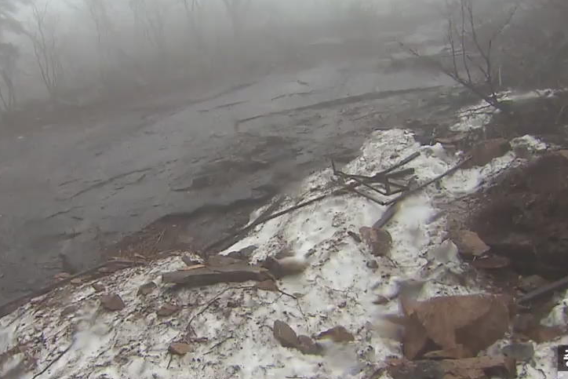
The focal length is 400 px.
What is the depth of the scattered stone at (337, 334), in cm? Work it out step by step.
Opposite edges: (315, 335), (354, 338)
Actual size ≈ 39.3 cm
Size in the image = √((354 − 315)² + (338 − 335)²) = 39 px
Distance = focal length × actual size / size in the image = 400 × 39.3 / 39 = 403.1 cm
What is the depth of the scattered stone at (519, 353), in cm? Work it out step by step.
Opposite edges: (501, 351), (534, 351)
Actual size ≈ 28.0 cm
Size in the image = 534 − 501 = 33 px
Distance = focal length × actual size / size in the image = 400 × 28.0 / 33 = 339.4 cm
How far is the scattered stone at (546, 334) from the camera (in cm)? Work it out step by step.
Opposite edges: (528, 335), (562, 332)
Actual size ≈ 29.4 cm
Size in the image = √((562 − 528)² + (335 − 332)²) = 34 px
Distance = focal length × actual size / size in the image = 400 × 29.4 / 34 = 345.9 cm
